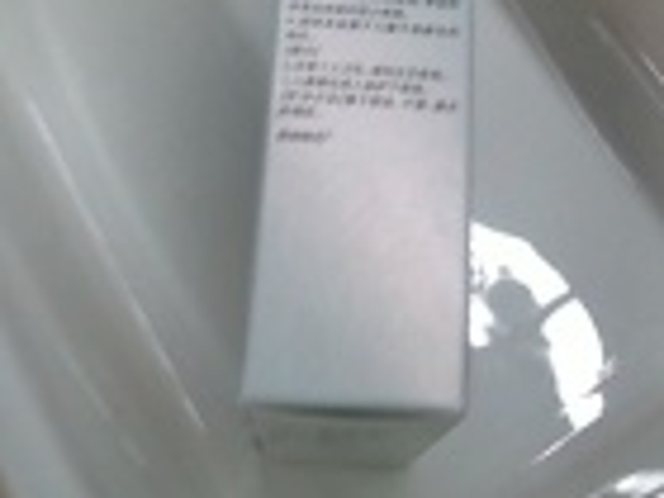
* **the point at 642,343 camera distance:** 257 mm
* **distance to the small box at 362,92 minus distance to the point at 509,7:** -112 mm
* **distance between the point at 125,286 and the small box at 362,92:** 114 mm
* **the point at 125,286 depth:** 262 mm
